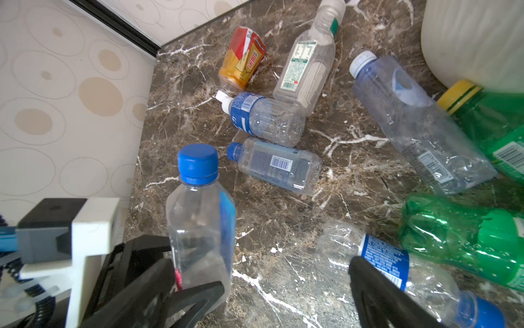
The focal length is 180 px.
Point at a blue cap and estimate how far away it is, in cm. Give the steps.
Pixel: (197, 155)
Edges: (198, 143), (198, 184)
Span in the image = 184 - 143 = 41 px
Real span: about 3.2 cm
Distance = focal length * real span / span in the image = 180 * 3.2 / 41 = 14.0 cm
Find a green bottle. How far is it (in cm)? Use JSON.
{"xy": [466, 237], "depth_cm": 16.0}
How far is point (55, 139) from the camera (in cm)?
47.0
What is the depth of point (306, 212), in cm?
28.5
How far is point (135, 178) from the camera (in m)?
0.56
